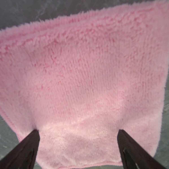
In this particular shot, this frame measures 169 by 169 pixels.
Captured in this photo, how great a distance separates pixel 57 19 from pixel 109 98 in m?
0.076

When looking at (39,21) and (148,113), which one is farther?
(148,113)

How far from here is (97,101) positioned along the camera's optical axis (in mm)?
93

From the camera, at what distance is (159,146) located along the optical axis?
5.68 inches

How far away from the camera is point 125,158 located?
0.285 feet

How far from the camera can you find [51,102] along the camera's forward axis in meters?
0.086

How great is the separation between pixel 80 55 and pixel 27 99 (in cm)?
6.1

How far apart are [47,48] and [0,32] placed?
39mm

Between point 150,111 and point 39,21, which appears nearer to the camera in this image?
point 39,21

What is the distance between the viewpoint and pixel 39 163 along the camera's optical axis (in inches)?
4.58

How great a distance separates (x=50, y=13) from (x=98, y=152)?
0.147 meters

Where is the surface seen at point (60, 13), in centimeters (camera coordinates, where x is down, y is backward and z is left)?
(-5.0, -6.9, 1.8)

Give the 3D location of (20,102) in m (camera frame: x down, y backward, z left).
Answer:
(0.015, -0.084, 0.060)

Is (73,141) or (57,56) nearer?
(57,56)

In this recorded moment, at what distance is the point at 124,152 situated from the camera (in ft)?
0.290

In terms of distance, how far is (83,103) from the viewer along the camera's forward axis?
3.58 inches

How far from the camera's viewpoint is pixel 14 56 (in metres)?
0.067
